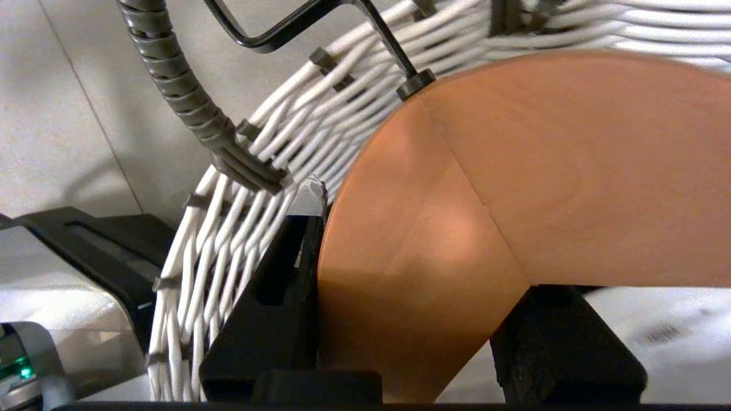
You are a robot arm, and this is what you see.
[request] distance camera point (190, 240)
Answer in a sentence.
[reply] From where the picture was taken, point (190, 240) is about 17.1 cm away.
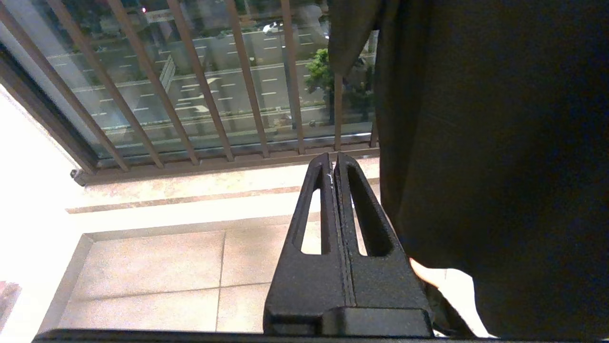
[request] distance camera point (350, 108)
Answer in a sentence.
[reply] From where the picture was taken, point (350, 108) is about 103.5 cm away.
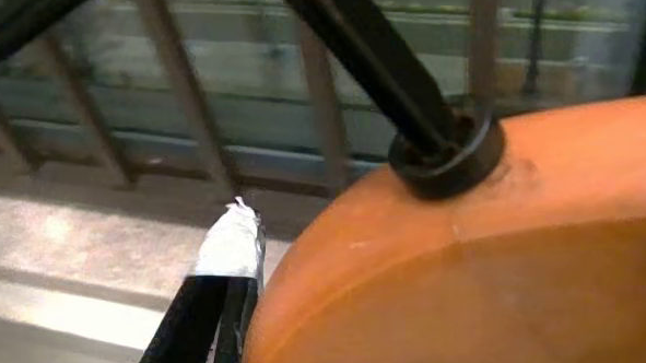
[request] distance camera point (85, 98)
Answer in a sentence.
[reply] From where the picture was taken, point (85, 98) is about 71.3 cm away.
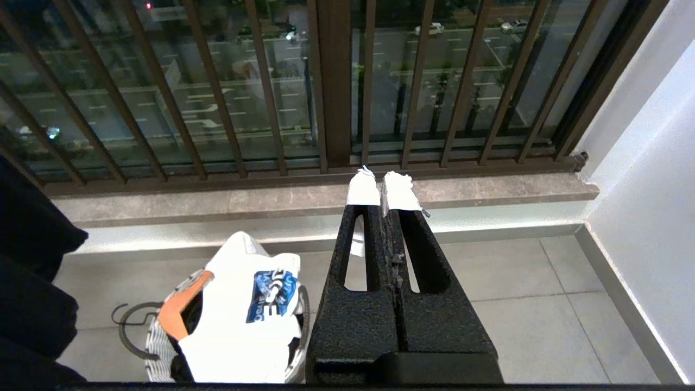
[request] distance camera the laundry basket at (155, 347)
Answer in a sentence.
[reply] From where the picture was taken, the laundry basket at (155, 347) is about 81.7 cm away.
